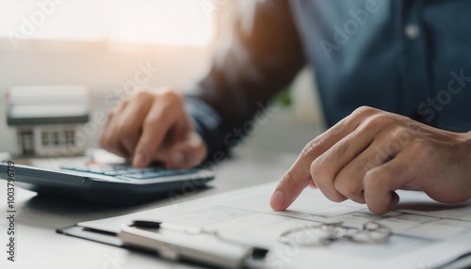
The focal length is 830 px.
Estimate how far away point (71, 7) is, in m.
1.14
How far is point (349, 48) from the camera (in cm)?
98.9
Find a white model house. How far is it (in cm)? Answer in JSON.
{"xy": [49, 118], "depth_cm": 87.0}
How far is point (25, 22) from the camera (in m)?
1.07
